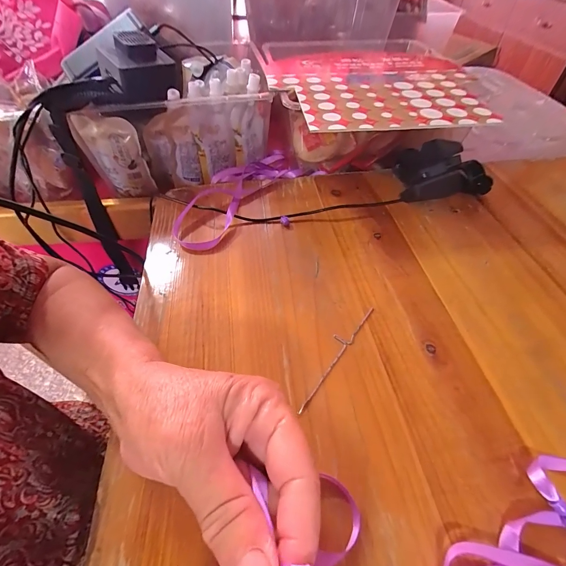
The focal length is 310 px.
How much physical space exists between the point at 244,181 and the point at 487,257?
32.7 centimetres

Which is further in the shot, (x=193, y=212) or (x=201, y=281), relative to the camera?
(x=193, y=212)

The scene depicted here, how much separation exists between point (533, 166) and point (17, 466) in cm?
69.9

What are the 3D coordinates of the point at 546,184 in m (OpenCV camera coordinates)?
(0.382, -0.143, 0.447)

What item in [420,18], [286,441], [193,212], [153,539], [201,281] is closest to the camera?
[286,441]

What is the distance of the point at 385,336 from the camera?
28.3cm

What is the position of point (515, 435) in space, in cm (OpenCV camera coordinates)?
(17.4, 11.4, 23.1)

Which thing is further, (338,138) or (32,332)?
(338,138)

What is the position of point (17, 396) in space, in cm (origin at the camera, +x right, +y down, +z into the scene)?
(-20.3, 8.7, 23.6)

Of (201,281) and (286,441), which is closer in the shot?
(286,441)

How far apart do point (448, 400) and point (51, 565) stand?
32.5 cm

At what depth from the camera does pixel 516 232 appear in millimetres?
382

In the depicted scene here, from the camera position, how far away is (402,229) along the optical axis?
0.384 m

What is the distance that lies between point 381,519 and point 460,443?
0.080 metres

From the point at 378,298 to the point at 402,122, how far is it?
0.661 feet

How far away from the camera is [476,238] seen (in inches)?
14.57

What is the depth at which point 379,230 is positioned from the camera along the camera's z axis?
0.378 metres

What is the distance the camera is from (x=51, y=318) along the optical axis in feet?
0.787

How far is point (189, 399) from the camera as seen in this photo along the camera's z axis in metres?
0.140

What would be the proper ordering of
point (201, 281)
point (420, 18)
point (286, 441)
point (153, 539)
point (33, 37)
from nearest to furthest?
point (286, 441) < point (153, 539) < point (201, 281) < point (33, 37) < point (420, 18)

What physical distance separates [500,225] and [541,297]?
116 millimetres

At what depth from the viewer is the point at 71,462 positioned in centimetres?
27.5

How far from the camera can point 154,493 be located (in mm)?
209
